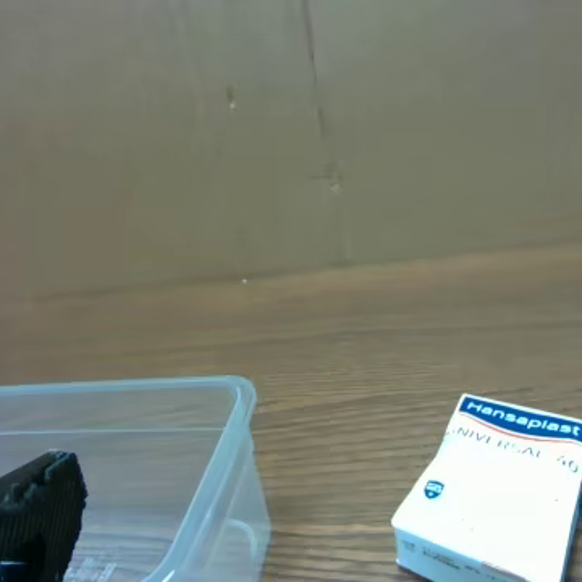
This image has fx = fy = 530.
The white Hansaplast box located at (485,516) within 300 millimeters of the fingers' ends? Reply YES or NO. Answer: YES
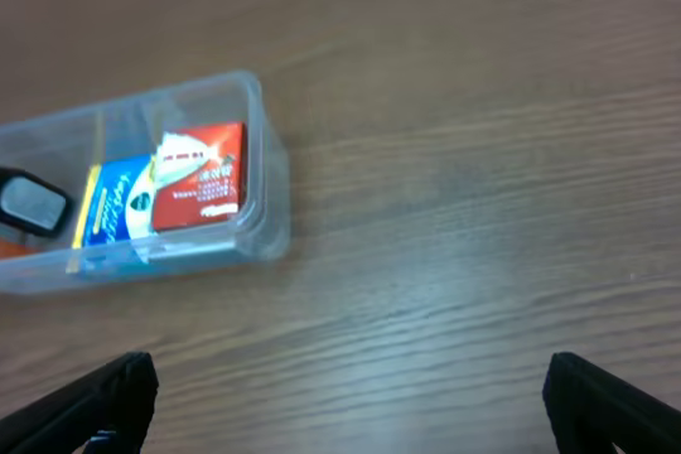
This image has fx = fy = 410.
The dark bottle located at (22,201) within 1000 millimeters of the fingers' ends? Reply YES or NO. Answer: YES
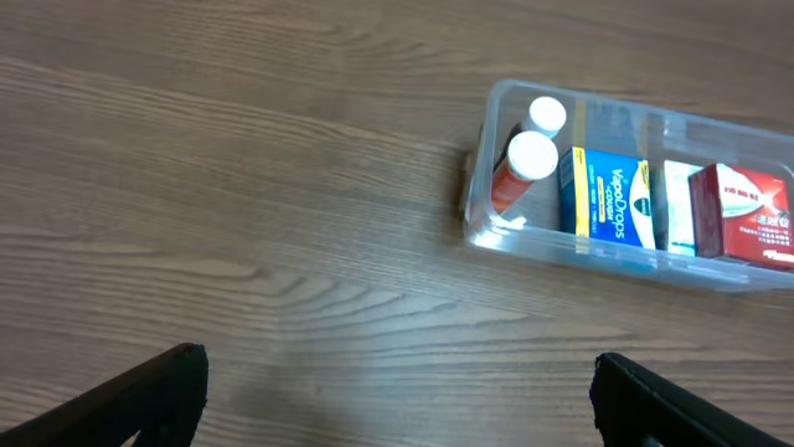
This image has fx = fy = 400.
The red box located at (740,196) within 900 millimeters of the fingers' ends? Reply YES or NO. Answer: YES
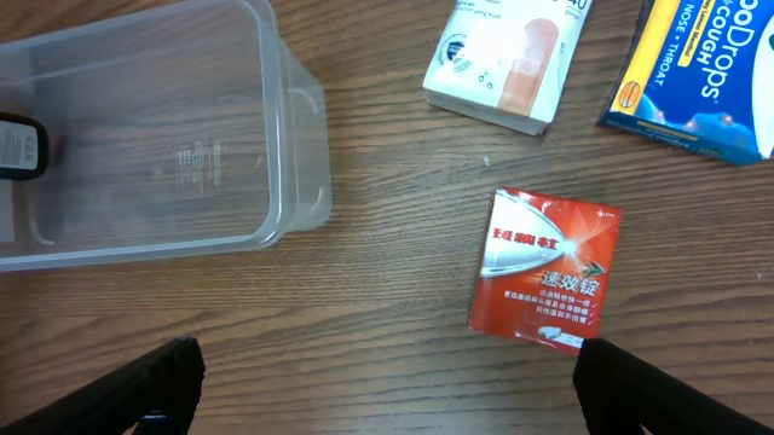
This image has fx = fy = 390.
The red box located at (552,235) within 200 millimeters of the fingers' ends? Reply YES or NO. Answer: YES
